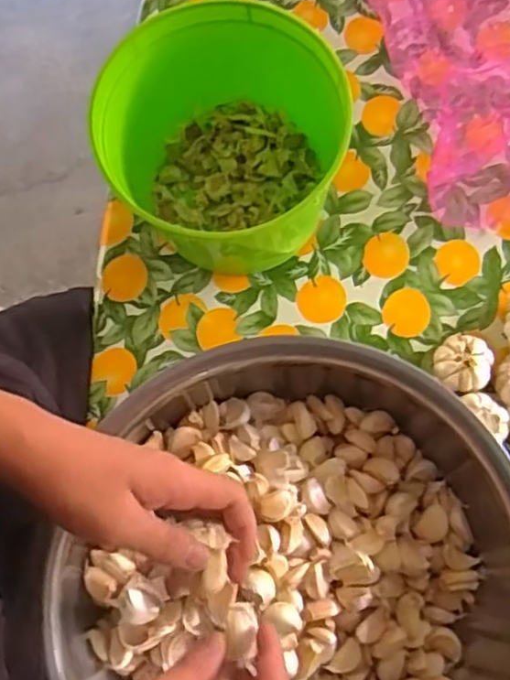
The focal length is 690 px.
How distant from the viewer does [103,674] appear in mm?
564

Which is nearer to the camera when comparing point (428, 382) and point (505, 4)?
point (428, 382)

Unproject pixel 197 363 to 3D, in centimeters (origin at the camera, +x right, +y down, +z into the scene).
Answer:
(-4.5, 1.8, 55.8)

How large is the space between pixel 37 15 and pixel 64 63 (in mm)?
138

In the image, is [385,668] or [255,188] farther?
[255,188]

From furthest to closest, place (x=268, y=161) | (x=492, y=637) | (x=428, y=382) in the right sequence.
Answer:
(x=268, y=161)
(x=492, y=637)
(x=428, y=382)

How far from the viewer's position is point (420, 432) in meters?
0.617

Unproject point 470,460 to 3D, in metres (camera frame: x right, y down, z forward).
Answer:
(0.191, 0.106, 0.603)

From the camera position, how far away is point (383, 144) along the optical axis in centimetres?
71.2

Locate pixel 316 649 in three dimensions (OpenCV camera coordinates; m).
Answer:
(0.048, 0.237, 0.539)

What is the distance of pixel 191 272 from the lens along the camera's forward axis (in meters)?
0.696

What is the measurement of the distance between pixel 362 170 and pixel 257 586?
415 mm

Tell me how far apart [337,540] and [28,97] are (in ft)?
4.483

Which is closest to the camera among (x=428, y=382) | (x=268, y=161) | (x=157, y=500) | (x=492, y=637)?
(x=157, y=500)

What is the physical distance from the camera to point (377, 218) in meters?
0.693

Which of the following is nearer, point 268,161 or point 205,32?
point 205,32

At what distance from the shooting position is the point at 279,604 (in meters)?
0.537

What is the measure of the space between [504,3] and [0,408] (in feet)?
2.197

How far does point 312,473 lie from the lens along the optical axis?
0.579m

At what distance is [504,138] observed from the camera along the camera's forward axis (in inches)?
27.45

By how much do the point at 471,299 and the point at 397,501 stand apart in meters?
0.217

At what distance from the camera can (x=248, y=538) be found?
1.517 ft

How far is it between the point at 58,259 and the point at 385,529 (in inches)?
41.79
